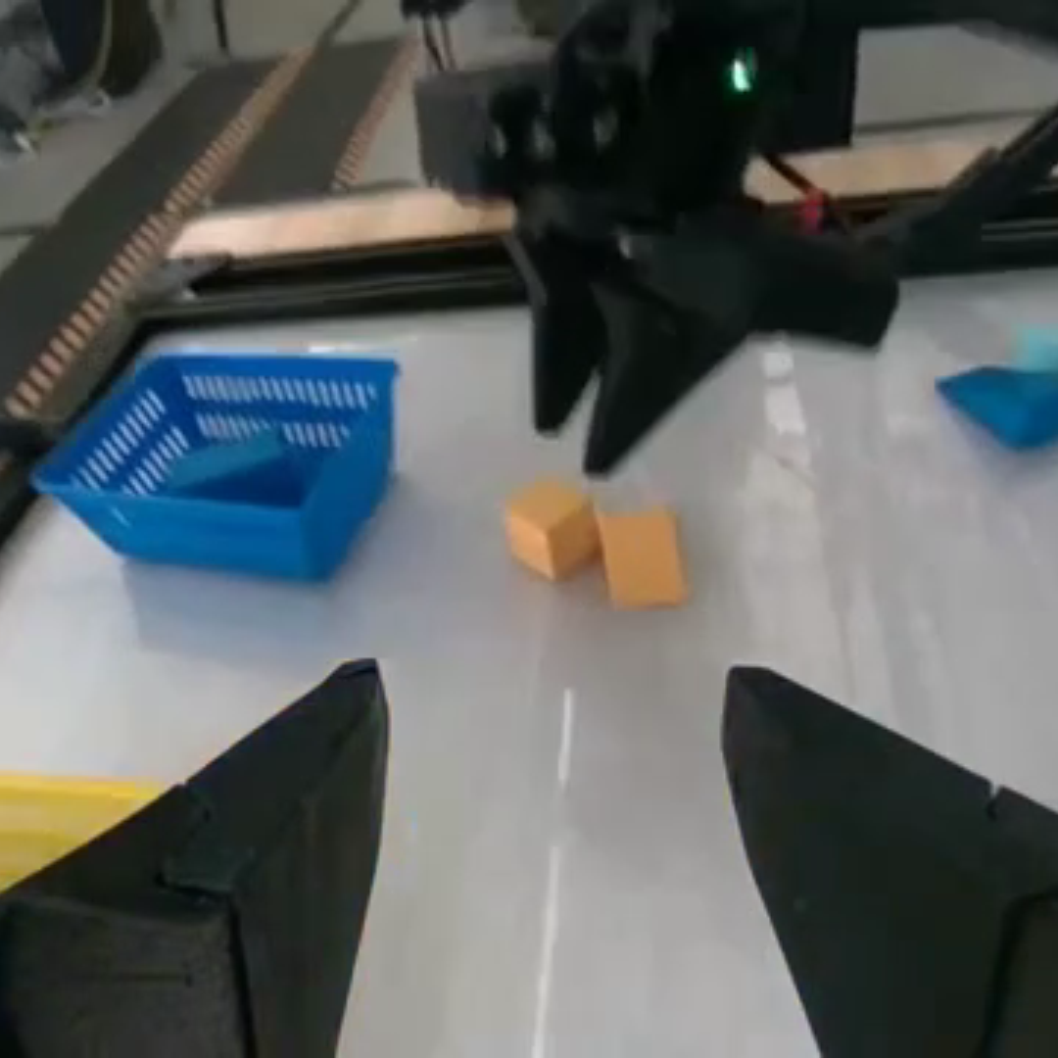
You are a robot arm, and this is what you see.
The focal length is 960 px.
In this photo, the way the pale teal block located at (1056, 351) must go, left or right, to reach the orange block located at (553, 533) is left.
Vertical direction of the pale teal block located at (1056, 351) from the orange block located at (553, 533) in the frame: up
